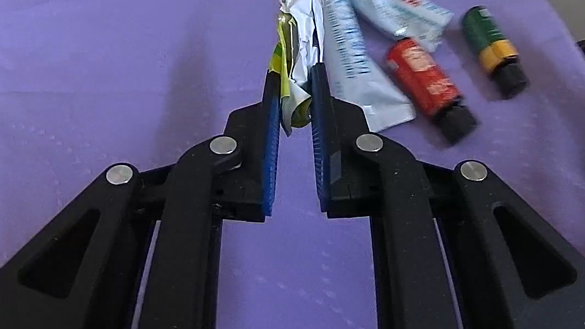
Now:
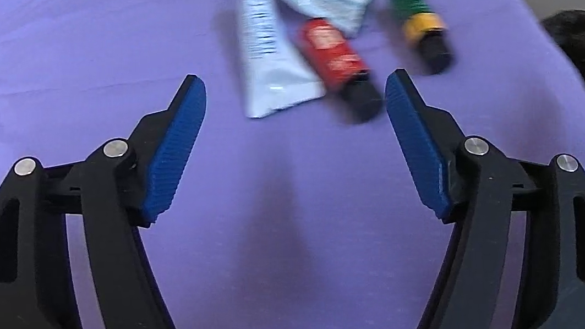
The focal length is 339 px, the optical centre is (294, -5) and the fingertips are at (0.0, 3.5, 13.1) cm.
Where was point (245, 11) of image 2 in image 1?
[336, 24]
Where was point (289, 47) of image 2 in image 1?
[376, 66]
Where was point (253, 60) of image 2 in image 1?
[349, 80]
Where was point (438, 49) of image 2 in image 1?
[517, 77]
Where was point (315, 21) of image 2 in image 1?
[405, 41]
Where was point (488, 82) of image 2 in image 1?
[551, 108]
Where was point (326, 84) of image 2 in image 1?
[420, 107]
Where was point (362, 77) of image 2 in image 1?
[457, 102]
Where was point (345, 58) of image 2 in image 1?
[441, 82]
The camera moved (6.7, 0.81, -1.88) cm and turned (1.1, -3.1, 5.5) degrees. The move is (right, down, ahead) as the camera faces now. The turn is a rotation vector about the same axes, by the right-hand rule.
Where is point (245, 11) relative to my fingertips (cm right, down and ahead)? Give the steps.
Same point in image 1: (336, 24)
Lens distortion: small
Corrected for the turn = (336, 24) rotated by (-1.1, 3.1, -5.5) degrees = (358, 26)
Parallax in x = 358 - 245 = 113 px
Pixels from centre = 358 - 294 = 64 px
Depth = (focal length · move right - pixels from centre · move ahead) / parallax = (339 · 6.7 - 64 · (-1.88)) / 113 = (2271.3 - (-120.32)) / 113 = 2391.62 / 113 = 21.2 cm
Right of the camera = (x - centre x) · depth / focal length = (245 - 294) · 21.2 / 339 = -3.1 cm
Down from the camera = (y - centre y) · depth / focal length = (11 - (-5)) · 21.2 / 339 = 1.0 cm
From the fingertips = (right, down, depth) - fingertips = (-3.1, 1.0, 21.2) - (0.0, 3.5, 13.1) = (-3.1, -2.5, 8.1) cm
Between the fingers? no
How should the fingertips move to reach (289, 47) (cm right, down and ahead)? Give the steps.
Same point in image 1: (376, 66)
Lens distortion: small
Corrected for the turn = (376, 66) rotated by (-1.1, 3.1, -5.5) degrees = (403, 65)
Parallax in x = 403 - 289 = 114 px
Pixels from centre = 403 - 294 = 109 px
Depth = (focal length · move right - pixels from centre · move ahead) / parallax = (339 · 6.7 - 109 · (-1.88)) / 114 = (2271.3 - (-204.92)) / 114 = 2476.22 / 114 = 21.7 cm
Right of the camera = (x - centre x) · depth / focal length = (289 - 294) · 21.7 / 339 = -0.3 cm
Down from the camera = (y - centre y) · depth / focal length = (47 - (-5)) · 21.7 / 339 = 3.3 cm
From the fingertips = (right, down, depth) - fingertips = (-0.3, 3.3, 21.7) - (0.0, 3.5, 13.1) = (-0.3, -0.2, 8.6) cm
Between the fingers? no
